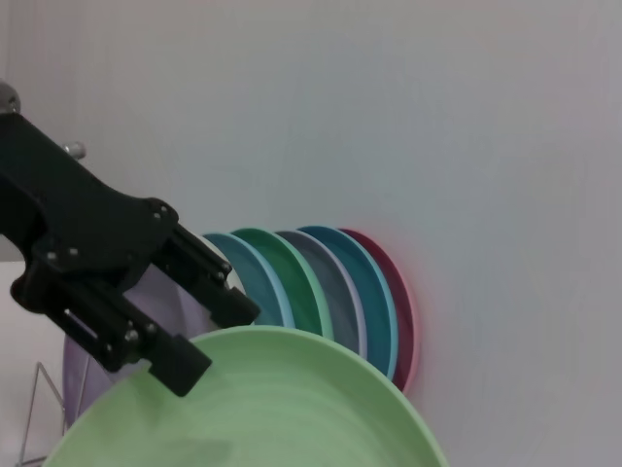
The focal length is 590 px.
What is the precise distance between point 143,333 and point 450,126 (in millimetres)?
318

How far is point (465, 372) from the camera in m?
0.478

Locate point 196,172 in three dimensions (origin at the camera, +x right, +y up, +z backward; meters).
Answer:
(-0.148, 0.076, -0.721)

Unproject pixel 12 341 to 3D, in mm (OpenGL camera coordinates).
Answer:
(-335, -118, -653)

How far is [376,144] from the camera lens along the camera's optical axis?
20.73 inches

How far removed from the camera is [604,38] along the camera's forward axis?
385 millimetres

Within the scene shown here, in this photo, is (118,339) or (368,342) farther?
(368,342)

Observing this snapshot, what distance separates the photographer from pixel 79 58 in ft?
2.998

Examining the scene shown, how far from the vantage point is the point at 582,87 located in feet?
1.302

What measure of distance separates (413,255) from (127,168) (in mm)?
490

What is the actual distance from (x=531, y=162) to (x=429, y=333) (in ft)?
0.537

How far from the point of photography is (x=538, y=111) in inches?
16.56

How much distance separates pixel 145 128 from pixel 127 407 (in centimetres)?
57.4

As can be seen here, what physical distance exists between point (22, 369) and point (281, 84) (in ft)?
1.331

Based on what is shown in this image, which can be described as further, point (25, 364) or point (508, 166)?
point (25, 364)

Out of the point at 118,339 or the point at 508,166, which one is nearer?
the point at 118,339

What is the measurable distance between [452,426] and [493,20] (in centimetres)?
32.0

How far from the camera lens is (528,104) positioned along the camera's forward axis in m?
0.425

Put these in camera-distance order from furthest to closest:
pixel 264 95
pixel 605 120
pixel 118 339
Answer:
pixel 264 95 → pixel 605 120 → pixel 118 339

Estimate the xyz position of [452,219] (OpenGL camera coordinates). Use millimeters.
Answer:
(109, 13, -477)

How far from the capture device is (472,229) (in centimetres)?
46.5

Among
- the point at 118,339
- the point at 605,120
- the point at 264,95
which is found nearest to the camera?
the point at 118,339

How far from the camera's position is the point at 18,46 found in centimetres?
107.4
